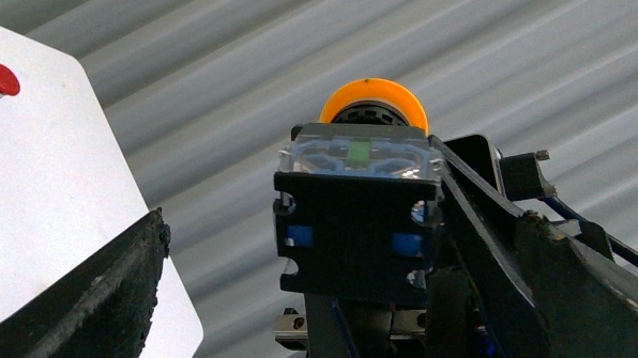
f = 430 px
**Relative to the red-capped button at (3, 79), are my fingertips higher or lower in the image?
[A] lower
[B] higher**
[A] lower

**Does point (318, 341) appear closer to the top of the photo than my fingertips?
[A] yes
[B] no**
[B] no

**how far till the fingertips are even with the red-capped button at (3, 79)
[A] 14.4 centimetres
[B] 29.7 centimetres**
[B] 29.7 centimetres

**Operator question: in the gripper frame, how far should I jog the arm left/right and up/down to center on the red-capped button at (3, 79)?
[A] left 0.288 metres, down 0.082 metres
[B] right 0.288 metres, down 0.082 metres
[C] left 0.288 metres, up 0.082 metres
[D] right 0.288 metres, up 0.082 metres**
[A] left 0.288 metres, down 0.082 metres

